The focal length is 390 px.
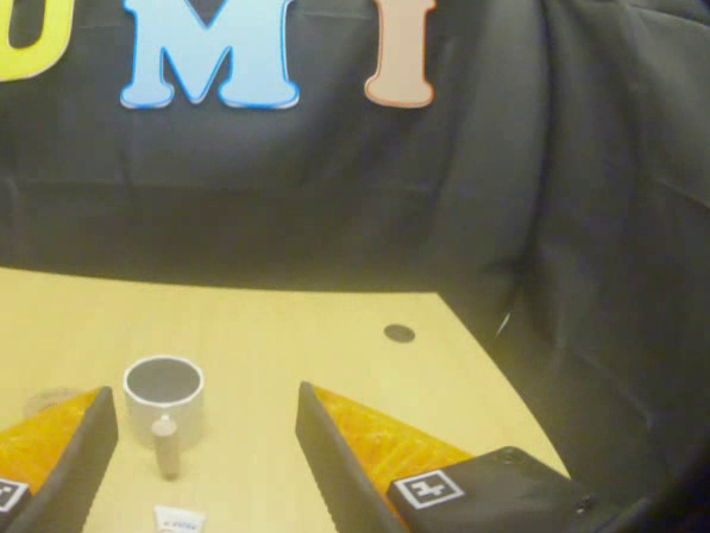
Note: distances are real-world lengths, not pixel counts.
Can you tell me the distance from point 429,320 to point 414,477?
0.637 meters

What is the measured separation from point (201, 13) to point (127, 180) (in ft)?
1.356

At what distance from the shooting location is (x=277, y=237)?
0.750 meters

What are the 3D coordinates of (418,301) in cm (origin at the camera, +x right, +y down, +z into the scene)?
(13.1, 7.9, 77.3)

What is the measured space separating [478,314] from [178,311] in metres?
0.706

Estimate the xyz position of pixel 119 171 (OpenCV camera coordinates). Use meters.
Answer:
(-0.445, -0.210, 0.618)

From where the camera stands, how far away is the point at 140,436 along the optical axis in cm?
30.3

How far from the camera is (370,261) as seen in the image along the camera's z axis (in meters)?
0.817

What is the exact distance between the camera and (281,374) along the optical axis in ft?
1.617

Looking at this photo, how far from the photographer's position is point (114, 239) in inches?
26.29

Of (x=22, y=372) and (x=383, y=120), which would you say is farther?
(x=383, y=120)

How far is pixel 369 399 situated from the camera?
47.8 cm

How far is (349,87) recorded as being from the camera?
2.159 feet

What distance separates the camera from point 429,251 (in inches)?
33.06

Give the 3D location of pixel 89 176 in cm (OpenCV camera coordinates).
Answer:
(-51.1, -20.2, 60.3)

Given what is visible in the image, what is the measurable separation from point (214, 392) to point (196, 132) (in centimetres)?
52.0

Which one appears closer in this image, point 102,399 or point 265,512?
point 102,399

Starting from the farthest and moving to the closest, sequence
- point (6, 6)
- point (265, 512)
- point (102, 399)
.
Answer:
point (6, 6) → point (265, 512) → point (102, 399)

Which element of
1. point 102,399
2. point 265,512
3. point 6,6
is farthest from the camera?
point 6,6

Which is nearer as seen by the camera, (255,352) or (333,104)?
(255,352)

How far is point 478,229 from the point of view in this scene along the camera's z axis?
833mm

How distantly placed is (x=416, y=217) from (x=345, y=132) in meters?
0.244
